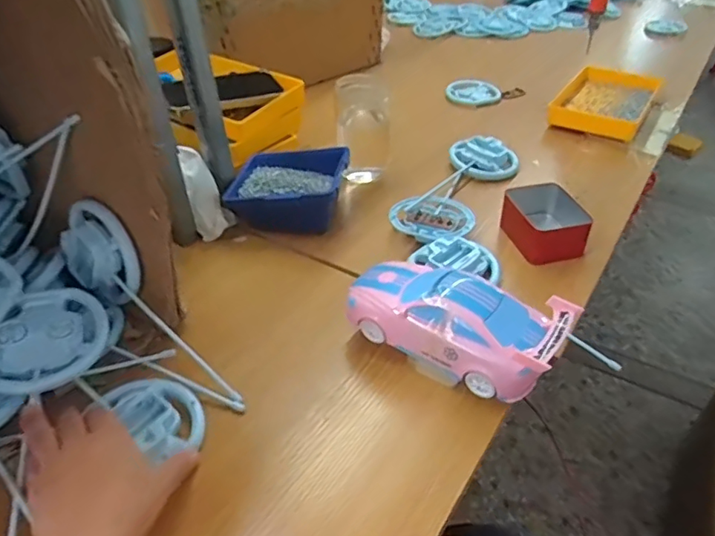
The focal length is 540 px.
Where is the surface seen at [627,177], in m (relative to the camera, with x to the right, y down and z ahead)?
(0.393, -0.132, 0.758)

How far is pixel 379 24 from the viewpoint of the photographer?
1080mm

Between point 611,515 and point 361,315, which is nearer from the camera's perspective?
point 361,315

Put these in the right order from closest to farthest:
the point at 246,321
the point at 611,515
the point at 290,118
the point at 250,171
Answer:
the point at 246,321
the point at 250,171
the point at 290,118
the point at 611,515

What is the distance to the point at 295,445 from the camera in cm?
46.9

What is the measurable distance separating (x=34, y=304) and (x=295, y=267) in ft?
0.843

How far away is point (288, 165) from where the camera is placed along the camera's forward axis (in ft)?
2.387

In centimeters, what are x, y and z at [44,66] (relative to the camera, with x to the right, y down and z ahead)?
(-25.7, -16.6, 46.6)

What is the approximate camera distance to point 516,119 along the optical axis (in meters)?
0.904

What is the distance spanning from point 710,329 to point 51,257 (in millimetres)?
1443

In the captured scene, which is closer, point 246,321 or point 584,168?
point 246,321

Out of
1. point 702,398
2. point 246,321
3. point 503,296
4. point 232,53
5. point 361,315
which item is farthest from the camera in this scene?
point 702,398

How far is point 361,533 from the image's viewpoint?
43.4 centimetres

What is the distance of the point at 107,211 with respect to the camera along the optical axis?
0.523 metres

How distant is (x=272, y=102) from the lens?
77.2 cm

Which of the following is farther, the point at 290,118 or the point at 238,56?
the point at 238,56

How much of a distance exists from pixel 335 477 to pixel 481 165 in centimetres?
48.7

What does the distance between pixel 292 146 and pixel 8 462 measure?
0.519 metres

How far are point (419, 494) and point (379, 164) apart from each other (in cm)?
49.4

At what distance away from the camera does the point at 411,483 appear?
0.451 metres

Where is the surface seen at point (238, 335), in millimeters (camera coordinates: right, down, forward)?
(-128, 74, 596)

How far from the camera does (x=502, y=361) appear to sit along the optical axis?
1.379ft

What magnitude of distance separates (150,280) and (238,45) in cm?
52.5
